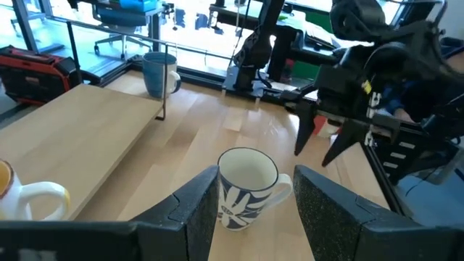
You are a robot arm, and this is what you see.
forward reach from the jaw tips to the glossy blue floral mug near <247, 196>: 141 mm
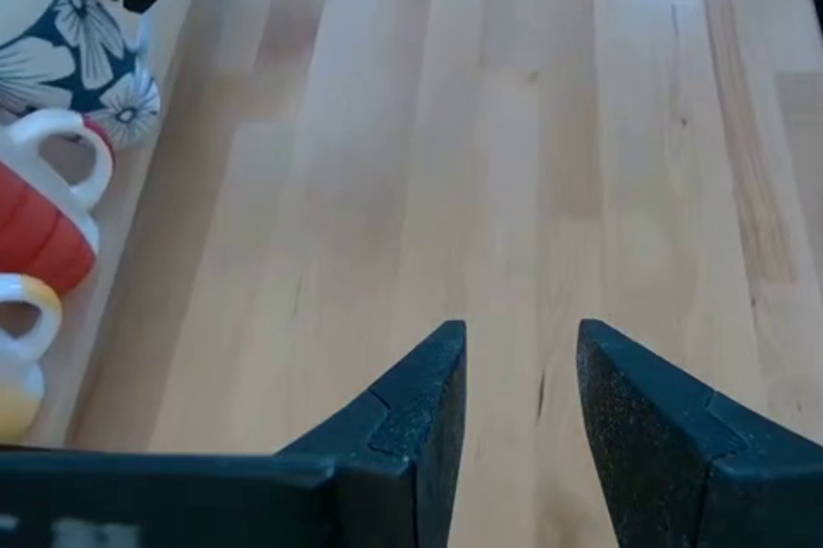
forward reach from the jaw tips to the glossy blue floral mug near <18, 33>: 189 mm
